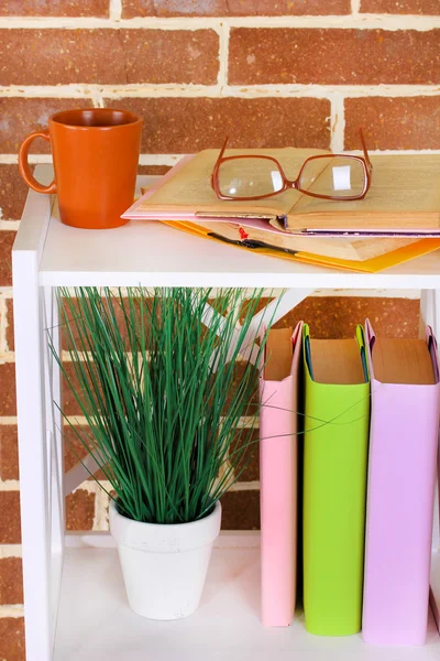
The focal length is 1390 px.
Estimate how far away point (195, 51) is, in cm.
127.9
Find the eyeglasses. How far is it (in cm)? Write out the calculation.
Location: (306, 182)
Edge pixels: (211, 177), (371, 175)
Apparent size = √((371 - 211)² + (177 - 175)²) = 160 px
Real size ≈ 12.8 cm
Depth = focal length · real size / apparent size = 1390 · 12.8 / 160 = 111.2 cm
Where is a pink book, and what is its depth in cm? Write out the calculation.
Location: (279, 475)
Edge pixels: (277, 625), (282, 329)
Apparent size = √((282 - 277)² + (625 - 329)²) = 296 px
Real size ≈ 24.1 cm
Depth = focal length · real size / apparent size = 1390 · 24.1 / 296 = 113.2 cm
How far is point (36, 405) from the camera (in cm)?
103.1
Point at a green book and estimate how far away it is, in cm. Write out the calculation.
Location: (336, 480)
Edge pixels: (333, 635), (336, 339)
Apparent size = √((336 - 333)² + (635 - 339)²) = 296 px
Real size ≈ 24.0 cm
Depth = focal length · real size / apparent size = 1390 · 24.0 / 296 = 112.7 cm
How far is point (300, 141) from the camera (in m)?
1.311
